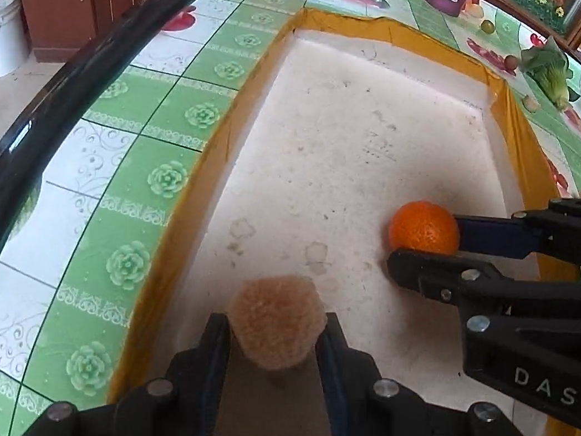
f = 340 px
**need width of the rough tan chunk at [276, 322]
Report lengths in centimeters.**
Approximately 3 centimeters.

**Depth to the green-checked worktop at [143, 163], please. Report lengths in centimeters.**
Approximately 17 centimeters.

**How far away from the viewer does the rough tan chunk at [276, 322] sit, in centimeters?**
Approximately 10 centimeters.

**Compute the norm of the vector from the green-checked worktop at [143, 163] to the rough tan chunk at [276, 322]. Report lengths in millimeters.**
Approximately 113 millimeters.

